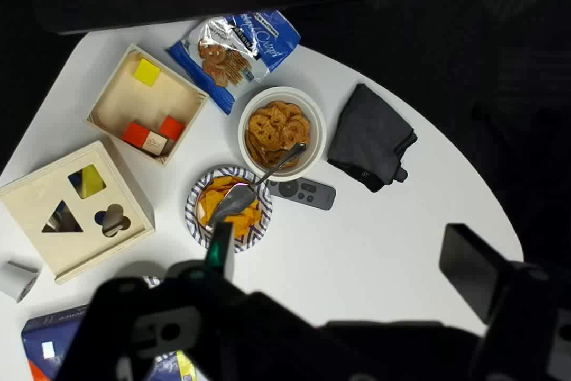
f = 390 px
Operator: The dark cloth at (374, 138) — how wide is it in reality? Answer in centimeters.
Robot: Close to 14.1 cm.
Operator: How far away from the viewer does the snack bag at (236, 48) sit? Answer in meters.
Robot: Estimated at 0.634 m.
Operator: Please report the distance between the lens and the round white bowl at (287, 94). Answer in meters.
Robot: 0.640 m.
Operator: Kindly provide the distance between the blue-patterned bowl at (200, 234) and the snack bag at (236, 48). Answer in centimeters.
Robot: It's about 31.6 cm.
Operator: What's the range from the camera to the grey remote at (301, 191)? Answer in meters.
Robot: Somewhere near 0.721 m.
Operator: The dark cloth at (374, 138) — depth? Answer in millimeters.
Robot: Somewhere near 722 mm.
